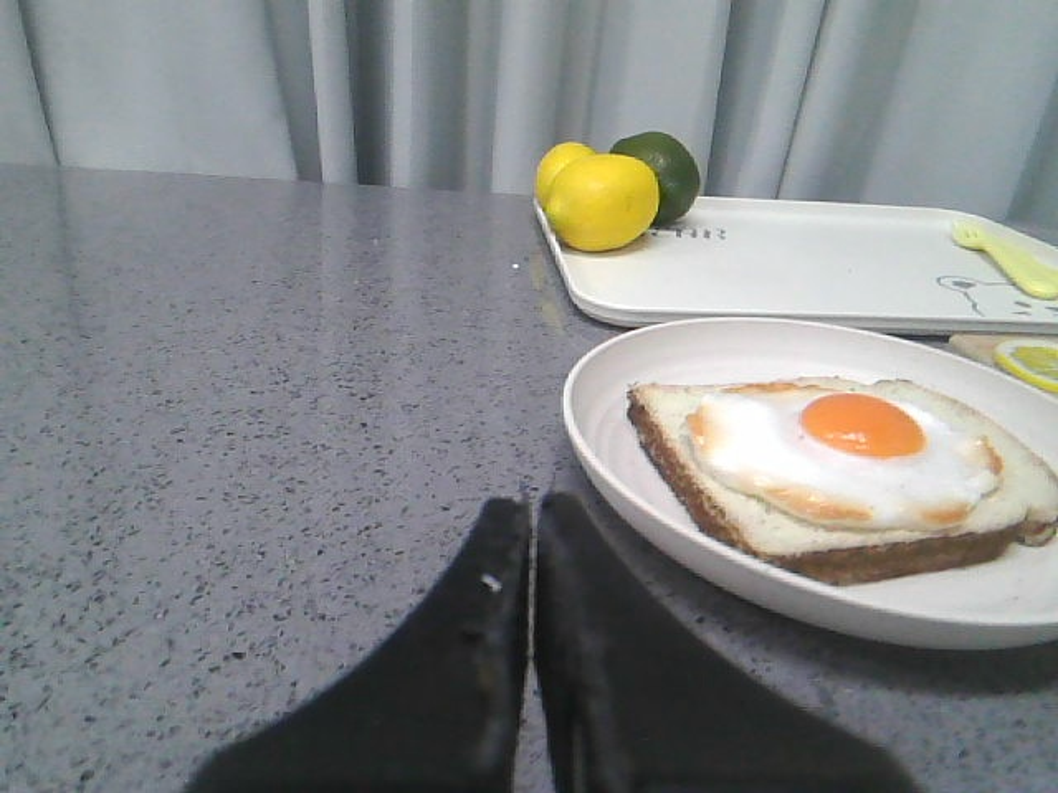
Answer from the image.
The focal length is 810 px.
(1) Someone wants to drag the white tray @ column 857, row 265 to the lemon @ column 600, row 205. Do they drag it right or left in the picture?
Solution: left
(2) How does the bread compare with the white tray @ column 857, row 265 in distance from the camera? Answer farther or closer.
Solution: closer
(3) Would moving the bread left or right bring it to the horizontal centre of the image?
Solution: left
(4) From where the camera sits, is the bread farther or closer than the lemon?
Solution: closer
